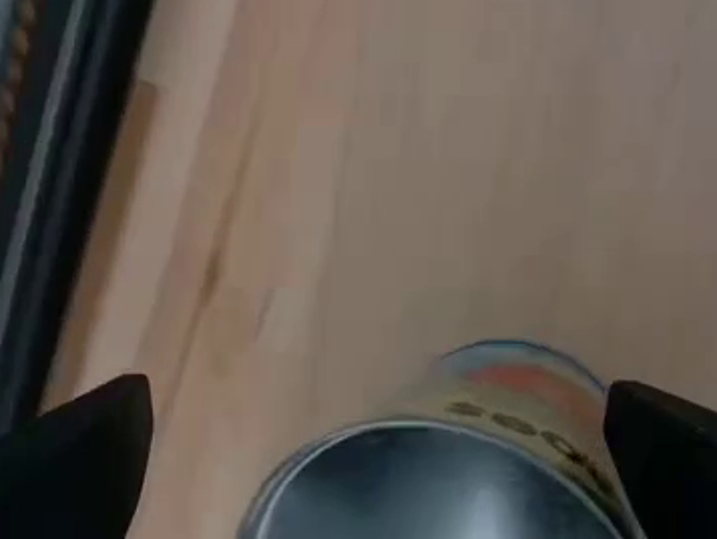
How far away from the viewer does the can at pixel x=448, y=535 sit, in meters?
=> It's roughly 0.109 m from the lens.
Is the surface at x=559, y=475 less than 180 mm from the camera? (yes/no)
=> Yes.
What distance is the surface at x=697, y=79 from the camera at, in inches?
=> 6.6 in.
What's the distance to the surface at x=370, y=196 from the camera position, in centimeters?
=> 19.8 cm, roughly.
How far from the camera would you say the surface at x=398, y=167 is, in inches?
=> It's roughly 7.7 in from the lens.
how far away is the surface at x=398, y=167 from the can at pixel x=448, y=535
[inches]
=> ~4.5 in
